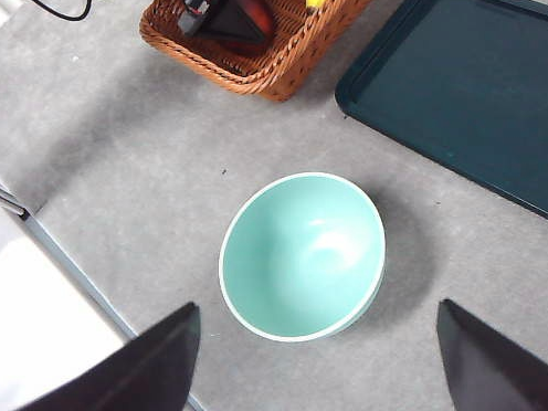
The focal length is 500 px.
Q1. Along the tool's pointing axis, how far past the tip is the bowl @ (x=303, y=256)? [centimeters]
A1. 24.1 centimeters

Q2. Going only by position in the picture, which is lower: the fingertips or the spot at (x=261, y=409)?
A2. the spot at (x=261, y=409)

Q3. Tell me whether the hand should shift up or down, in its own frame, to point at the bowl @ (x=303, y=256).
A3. down

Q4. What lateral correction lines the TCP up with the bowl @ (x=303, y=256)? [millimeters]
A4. 11 millimeters to the left

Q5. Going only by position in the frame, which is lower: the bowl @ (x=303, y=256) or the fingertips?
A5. the fingertips

